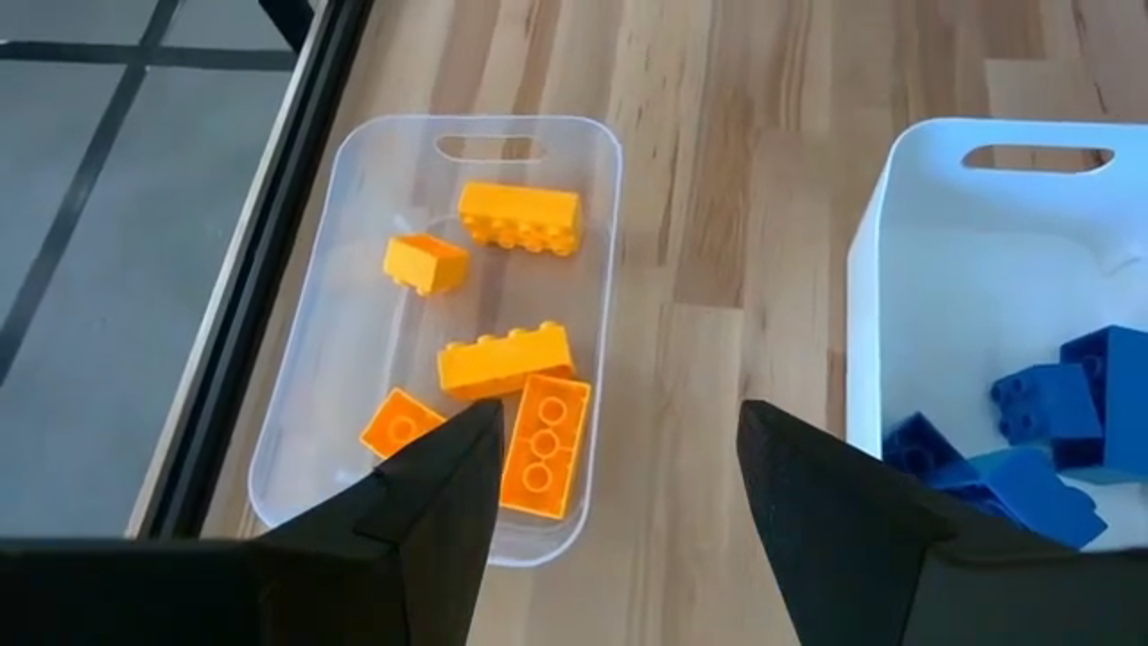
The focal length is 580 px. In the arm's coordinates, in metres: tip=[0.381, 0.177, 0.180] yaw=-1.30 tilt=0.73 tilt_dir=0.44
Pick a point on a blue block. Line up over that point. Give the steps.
Blue block: at (1043, 397)
Going straight down, the gripper lands at: (659, 506)
Error right in the image ≈ 0.166 m
Error up in the image ≈ 0.039 m
Image right, in the arm's axes = (cos(yaw), sin(yaw)) = (cos(-1.30), sin(-1.30)) = (0.267, -0.964)
Image up, in the arm's axes = (-sin(yaw), cos(yaw)) = (0.964, 0.267)
Move = error right × image right + error up × image up = 0.166 × (0.267, -0.964) + 0.039 × (0.964, 0.267) = (0.082, -0.150) m
Target = tip + move = (0.381, 0.177) + (0.082, -0.150) = (0.463, 0.027) m
Distance to move = √(0.082² + (-0.150)²) = 0.171 m
Already lined up (within 0.02 m)? 0.171 ≥ 0.02, so no
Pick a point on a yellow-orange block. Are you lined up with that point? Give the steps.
Yellow-orange block: at (540, 472)
Going straight down, the gripper lands at: (659, 506)
Error right in the image ≈ -0.055 m
Error up in the image ≈ 0.014 m
Image right, in the arm's axes = (cos(yaw), sin(yaw)) = (cos(-1.30), sin(-1.30)) = (0.267, -0.964)
Image up, in the arm's axes = (-sin(yaw), cos(yaw)) = (0.964, 0.267)
Move = error right × image right + error up × image up = -0.055 × (0.267, -0.964) + 0.014 × (0.964, 0.267) = (-0.001, 0.057) m
Target = tip + move = (0.381, 0.177) + (-0.001, 0.057) = (0.380, 0.234) m
Distance to move = √((-0.001)² + 0.057²) = 0.057 m
Lined up (within 0.02 m)? 0.057 ≥ 0.02, so no
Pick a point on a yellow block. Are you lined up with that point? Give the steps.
Yellow block: at (515, 216)
Going straight down, the gripper lands at: (659, 506)
Error right in the image ≈ -0.068 m
Error up in the image ≈ 0.148 m
Image right, in the arm's axes = (cos(yaw), sin(yaw)) = (cos(-1.30), sin(-1.30)) = (0.267, -0.964)
Image up, in the arm's axes = (-sin(yaw), cos(yaw)) = (0.964, 0.267)
Move = error right × image right + error up × image up = -0.068 × (0.267, -0.964) + 0.148 × (0.964, 0.267) = (0.125, 0.105) m
Target = tip + move = (0.381, 0.177) + (0.125, 0.105) = (0.506, 0.282) m
Distance to move = √(0.125² + 0.105²) = 0.163 m
Lined up (within 0.02 m)? 0.163 ≥ 0.02, so no
